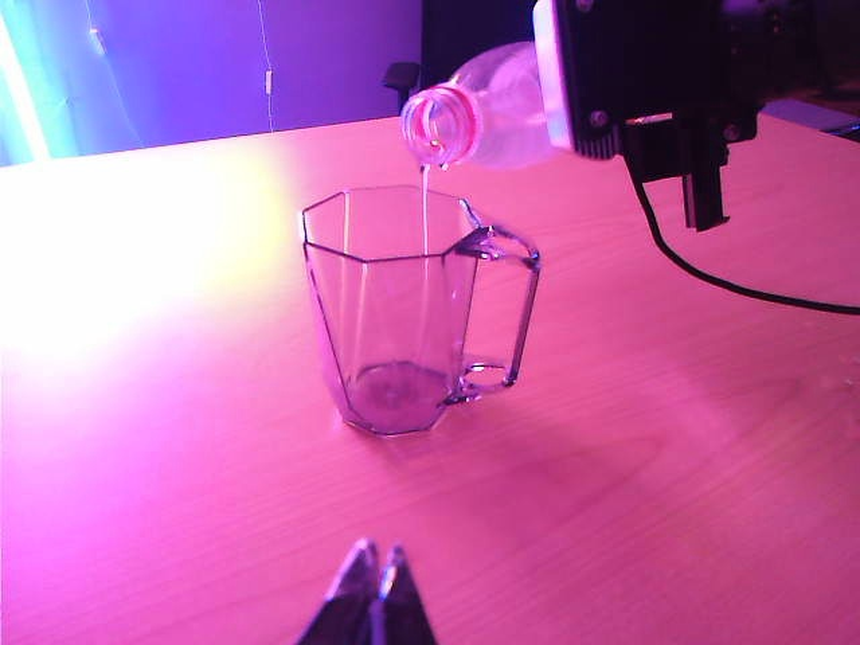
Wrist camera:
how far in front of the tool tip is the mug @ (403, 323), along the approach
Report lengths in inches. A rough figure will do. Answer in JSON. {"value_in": 7}
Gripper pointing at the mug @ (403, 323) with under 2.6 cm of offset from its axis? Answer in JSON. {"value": false}
